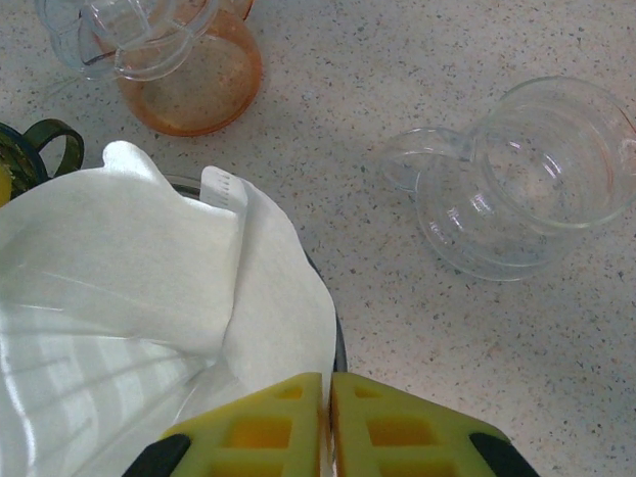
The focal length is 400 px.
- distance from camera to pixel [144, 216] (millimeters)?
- Depth: 112 millimeters.
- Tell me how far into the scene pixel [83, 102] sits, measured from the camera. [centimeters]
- The depth is 30.8 centimeters.
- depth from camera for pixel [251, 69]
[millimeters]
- Somewhere near 305 millimeters.
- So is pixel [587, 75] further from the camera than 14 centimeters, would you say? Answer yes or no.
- Yes.
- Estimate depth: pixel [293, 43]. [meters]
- Approximately 0.315 meters.
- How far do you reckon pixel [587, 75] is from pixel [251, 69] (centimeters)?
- I get 25.6 centimeters.
